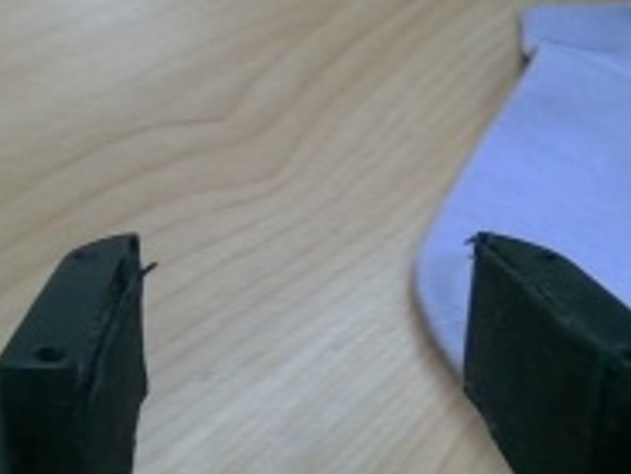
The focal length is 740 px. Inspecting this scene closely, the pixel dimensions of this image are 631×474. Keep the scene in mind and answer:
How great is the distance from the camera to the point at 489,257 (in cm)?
10.0

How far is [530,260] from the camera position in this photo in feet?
0.317

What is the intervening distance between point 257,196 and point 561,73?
0.110m

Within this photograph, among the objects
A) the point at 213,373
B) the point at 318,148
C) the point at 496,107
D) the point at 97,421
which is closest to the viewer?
the point at 97,421

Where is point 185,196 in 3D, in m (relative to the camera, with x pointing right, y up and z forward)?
(-0.036, 0.011, 0.199)

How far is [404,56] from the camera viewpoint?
24.4 cm

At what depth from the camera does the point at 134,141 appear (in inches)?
8.13

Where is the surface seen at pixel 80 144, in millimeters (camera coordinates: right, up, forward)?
(-66, 26, 203)

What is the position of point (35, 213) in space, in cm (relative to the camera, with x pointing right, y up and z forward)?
(-7.4, 0.6, 18.8)

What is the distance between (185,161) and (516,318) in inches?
5.16

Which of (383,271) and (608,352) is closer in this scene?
(608,352)

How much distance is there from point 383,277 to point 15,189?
0.100 metres

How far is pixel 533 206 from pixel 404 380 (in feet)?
0.220

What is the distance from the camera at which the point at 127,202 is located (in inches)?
7.67

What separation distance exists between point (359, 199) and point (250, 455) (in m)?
0.079

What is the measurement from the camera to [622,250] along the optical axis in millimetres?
209

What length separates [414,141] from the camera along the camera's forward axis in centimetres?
22.3

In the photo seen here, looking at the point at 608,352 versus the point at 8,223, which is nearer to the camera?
the point at 608,352

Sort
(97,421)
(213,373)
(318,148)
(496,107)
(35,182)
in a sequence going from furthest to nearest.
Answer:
(496,107) → (318,148) → (35,182) → (213,373) → (97,421)

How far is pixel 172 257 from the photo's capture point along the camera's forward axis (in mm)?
188

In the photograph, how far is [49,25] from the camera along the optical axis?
227 millimetres

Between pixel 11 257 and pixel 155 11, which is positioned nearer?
pixel 11 257
